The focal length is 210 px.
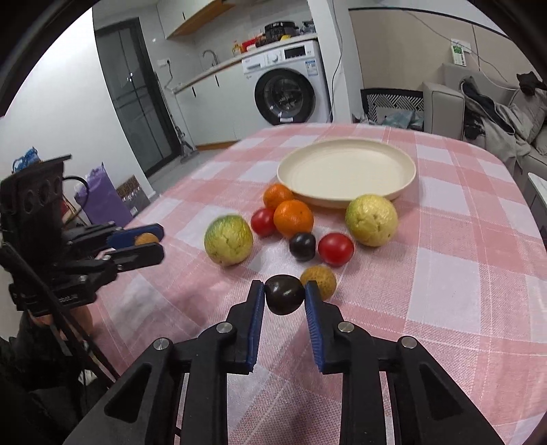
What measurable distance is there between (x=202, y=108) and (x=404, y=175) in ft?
7.165

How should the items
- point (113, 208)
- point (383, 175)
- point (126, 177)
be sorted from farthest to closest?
point (126, 177), point (113, 208), point (383, 175)

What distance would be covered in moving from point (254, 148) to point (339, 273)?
0.398 metres

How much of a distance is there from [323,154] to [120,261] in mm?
328

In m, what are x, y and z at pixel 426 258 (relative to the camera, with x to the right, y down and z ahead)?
(0.131, 0.020, 0.159)

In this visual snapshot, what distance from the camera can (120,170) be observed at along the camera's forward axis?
1134mm

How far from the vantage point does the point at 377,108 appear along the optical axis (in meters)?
1.371

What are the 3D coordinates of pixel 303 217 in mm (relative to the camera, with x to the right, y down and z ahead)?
(19, -18, 196)

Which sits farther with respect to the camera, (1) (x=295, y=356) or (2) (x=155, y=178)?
(2) (x=155, y=178)

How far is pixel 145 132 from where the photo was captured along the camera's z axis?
67.79 inches

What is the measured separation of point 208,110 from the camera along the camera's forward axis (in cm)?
172.7

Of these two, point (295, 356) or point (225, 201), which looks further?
point (225, 201)

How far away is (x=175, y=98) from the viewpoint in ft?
5.845

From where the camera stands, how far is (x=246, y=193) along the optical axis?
1.021ft

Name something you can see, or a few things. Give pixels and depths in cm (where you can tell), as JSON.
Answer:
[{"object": "dark plum", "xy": [302, 246], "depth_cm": 17.9}, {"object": "small brown longan", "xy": [319, 281]}]

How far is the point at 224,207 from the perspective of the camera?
0.971ft

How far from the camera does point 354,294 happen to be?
0.156 m

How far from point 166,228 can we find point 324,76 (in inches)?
52.05
